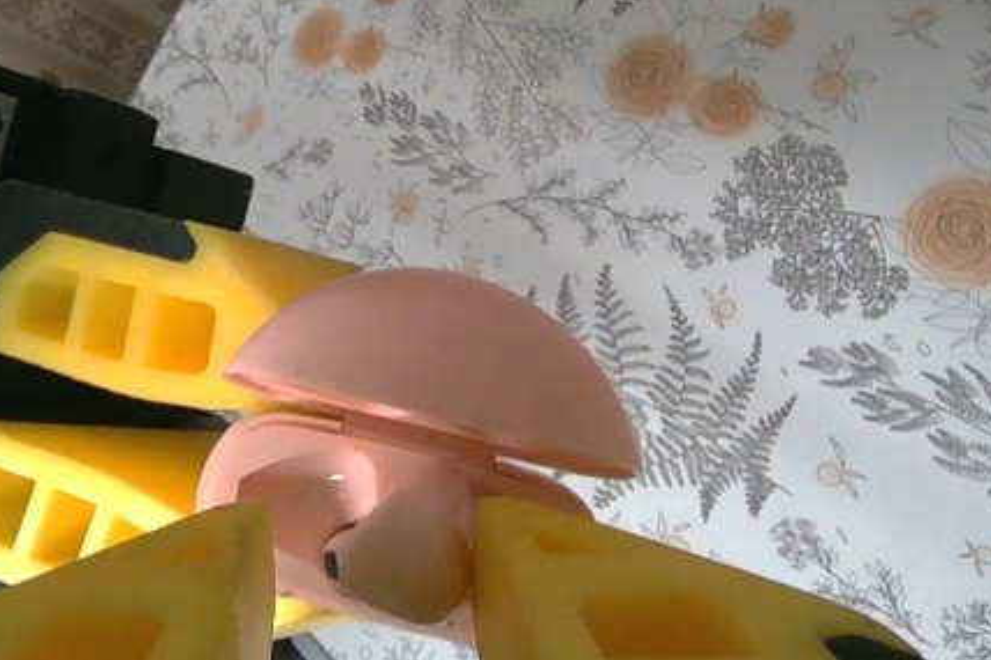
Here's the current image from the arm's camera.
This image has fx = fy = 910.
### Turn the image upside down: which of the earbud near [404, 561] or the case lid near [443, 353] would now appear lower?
the case lid

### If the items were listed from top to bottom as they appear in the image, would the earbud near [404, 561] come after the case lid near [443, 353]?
yes

